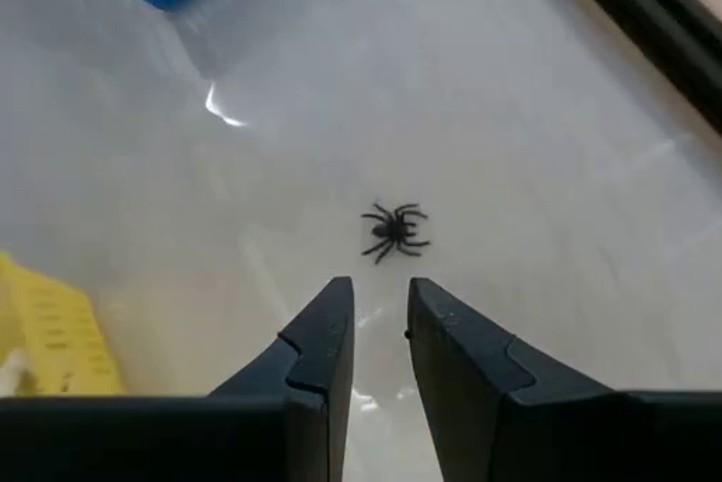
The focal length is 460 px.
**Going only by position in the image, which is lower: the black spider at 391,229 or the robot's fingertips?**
the robot's fingertips

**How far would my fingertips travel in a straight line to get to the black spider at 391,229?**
0.113 meters

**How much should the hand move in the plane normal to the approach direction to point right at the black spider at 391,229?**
right 0.011 meters and down 0.023 meters

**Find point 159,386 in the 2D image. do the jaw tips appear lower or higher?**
higher

